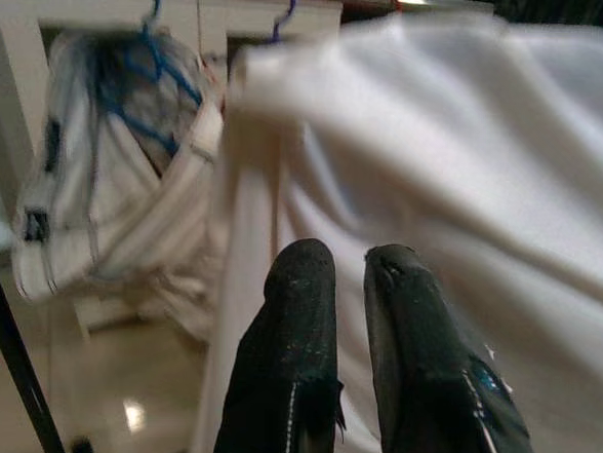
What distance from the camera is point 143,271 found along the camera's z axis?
0.408m

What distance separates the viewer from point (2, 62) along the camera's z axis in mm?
839

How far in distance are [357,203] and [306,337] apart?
0.357 ft

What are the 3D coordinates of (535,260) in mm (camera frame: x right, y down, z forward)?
(71, 10, 122)

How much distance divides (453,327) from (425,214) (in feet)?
0.286

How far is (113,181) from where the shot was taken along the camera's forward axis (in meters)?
0.528

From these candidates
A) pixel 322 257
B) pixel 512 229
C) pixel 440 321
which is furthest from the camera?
pixel 512 229

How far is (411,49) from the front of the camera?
0.165 meters

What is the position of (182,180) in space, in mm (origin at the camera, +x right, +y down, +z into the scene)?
(-111, -42, 389)

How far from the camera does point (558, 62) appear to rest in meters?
0.134

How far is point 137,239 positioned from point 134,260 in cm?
2.0

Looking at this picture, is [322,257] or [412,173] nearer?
[322,257]

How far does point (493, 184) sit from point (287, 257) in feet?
0.287

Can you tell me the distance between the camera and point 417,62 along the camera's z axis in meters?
0.163

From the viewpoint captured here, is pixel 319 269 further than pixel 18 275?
No

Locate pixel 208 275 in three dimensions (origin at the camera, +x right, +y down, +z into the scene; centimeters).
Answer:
(-9.7, 5.2, 43.6)

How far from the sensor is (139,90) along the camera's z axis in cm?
47.6

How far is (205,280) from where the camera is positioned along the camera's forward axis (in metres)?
0.438

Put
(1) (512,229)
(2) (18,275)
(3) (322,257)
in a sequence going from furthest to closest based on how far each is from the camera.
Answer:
(2) (18,275) → (1) (512,229) → (3) (322,257)

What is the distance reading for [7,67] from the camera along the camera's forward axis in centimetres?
83.6

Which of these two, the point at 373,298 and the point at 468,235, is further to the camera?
the point at 468,235

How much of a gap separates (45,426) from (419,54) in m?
0.689

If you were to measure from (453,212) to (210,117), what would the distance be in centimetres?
30.6
